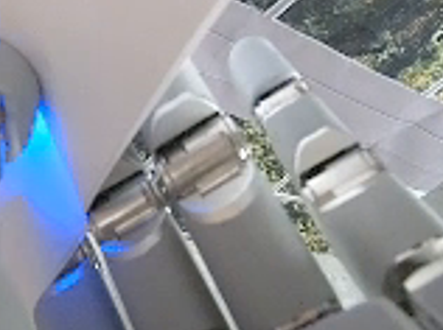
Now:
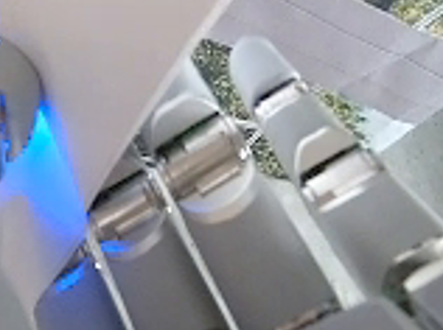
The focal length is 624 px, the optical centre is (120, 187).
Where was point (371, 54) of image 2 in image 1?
[379, 121]
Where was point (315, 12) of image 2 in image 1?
[321, 80]
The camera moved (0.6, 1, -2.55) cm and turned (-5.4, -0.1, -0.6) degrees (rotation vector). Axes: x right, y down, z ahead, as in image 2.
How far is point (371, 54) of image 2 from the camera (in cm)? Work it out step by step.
Match in image 1: (379, 121)
Lens distortion: small, but non-square pixels can throw off triangulation
Depth ≈ 73.3 cm
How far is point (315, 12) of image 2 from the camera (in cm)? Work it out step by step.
Match in image 1: (321, 80)
Lens distortion: small, but non-square pixels can throw off triangulation
Depth ≈ 68.5 cm
